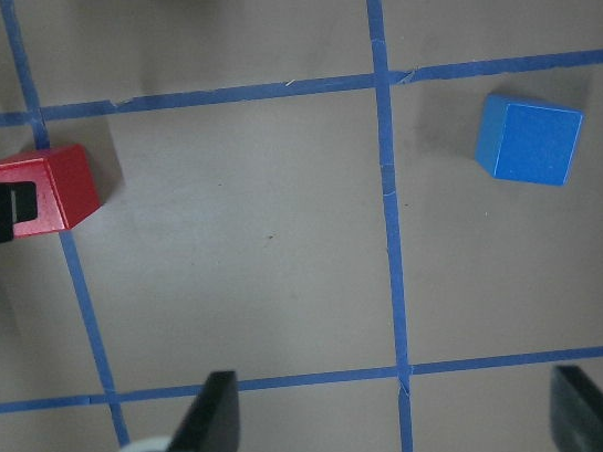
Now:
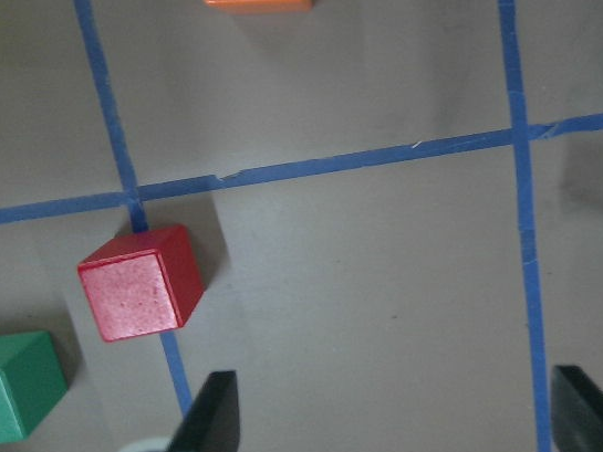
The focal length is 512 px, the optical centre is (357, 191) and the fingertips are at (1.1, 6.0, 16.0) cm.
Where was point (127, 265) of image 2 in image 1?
[19, 172]
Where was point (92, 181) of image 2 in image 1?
out of view
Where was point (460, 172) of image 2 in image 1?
[329, 110]
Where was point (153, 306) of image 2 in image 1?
[42, 209]
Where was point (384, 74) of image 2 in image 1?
[261, 17]
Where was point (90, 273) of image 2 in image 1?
out of view
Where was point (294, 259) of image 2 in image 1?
[181, 180]
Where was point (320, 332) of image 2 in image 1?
[204, 247]
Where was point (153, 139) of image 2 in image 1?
[53, 65]
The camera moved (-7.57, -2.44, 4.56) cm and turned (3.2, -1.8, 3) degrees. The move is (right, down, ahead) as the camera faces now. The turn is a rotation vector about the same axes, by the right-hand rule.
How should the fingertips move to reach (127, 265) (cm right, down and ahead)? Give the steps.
Match in image 1: (19, 172)
Lens distortion: small
Without the rotation = (19, 172) rotated by (-3.2, 1.8, -3) degrees = (42, 218)
Parallax in x = 42 - 127 = -85 px
Pixels from centre = 42 - 357 = -315 px
Depth = (focal length * move right - pixels from centre * move ahead) / parallax = (512 * (-7.57) - (-315) * 4.56) / (-85) = (-3875.84 - (-1436.4)) / (-85) = -2439.44 / (-85) = 28.7 cm
Right of the camera = (x - centre x) * depth / focal length = (127 - 357) * 28.7 / 512 = -12.9 cm
Down from the camera = (y - centre y) * depth / focal length = (265 - 191) * 28.7 / 512 = 4.1 cm
Offset = (right, down, depth) - fingertips = (-12.9, 4.1, 28.7) - (1.1, 6.0, 16.0) = (-14.0, -1.9, 12.7) cm
Between the fingers? no
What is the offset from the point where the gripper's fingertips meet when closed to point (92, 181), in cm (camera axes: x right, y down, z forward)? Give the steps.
Match in image 1: out of view, so can't triangulate
Depth by eye ≈ 32.0 cm
Right of the camera = (x - centre x) * depth / focal length = (92 - 357) * 32.0 / 512 = -16.6 cm
Down from the camera = (y - centre y) * depth / focal length = (181 - 191) * 32.0 / 512 = -0.6 cm
Offset = (right, down, depth) - fingertips = (-16.6, -0.6, 32.0) - (1.1, 6.0, 16.0) = (-17.7, -6.6, 16.0) cm
Between the fingers? no
